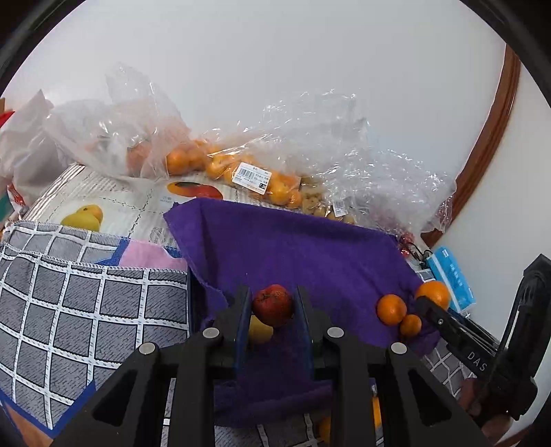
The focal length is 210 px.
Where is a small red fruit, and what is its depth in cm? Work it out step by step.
Location: (272, 303)
Opposite edges: (259, 291), (288, 320)
Apparent size = √((288 - 259)² + (320 - 291)²) = 41 px
Real size ≈ 2.2 cm
Distance from the camera = focal length × real size / apparent size = 210 × 2.2 / 41 = 11.3 cm
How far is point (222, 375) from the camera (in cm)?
6.4
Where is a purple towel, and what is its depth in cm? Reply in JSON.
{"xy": [230, 244], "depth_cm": 22.6}
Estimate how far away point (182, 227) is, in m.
0.182
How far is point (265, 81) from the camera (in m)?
0.298
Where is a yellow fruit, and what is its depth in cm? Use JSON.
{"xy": [261, 333], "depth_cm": 15.3}
